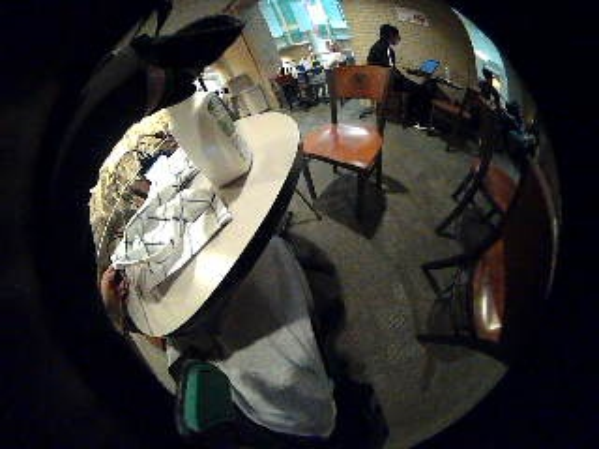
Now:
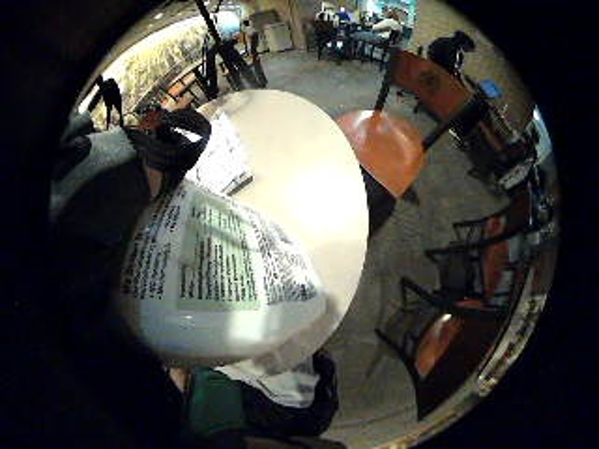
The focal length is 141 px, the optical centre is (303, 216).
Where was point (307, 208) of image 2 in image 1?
[256, 139]
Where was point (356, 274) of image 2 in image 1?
[288, 147]
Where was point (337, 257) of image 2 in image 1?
[273, 146]
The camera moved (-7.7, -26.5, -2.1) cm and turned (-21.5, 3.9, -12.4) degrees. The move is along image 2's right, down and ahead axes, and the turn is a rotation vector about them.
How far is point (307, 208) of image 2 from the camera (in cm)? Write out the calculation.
Same point in image 1: (256, 139)
Lens distortion: too large to triangulate
Estimated depth: about 20.7 cm
